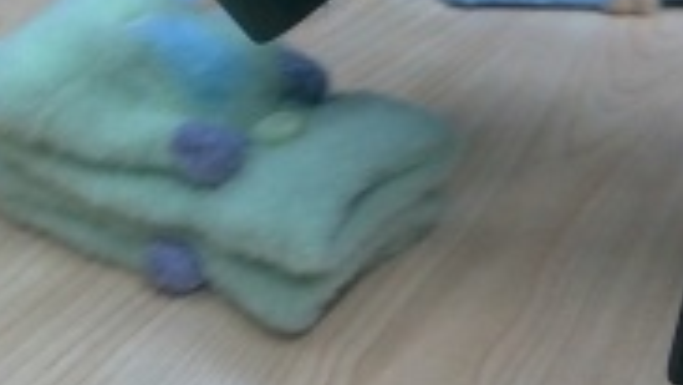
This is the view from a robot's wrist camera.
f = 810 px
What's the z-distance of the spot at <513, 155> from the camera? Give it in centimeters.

about 25 cm

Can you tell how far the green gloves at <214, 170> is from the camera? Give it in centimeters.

about 18 cm

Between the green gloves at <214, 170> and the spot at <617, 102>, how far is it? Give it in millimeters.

about 153 mm

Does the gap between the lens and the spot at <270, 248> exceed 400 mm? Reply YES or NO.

NO

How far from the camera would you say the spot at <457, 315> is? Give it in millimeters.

about 191 mm

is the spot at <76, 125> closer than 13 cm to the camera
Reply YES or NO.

NO

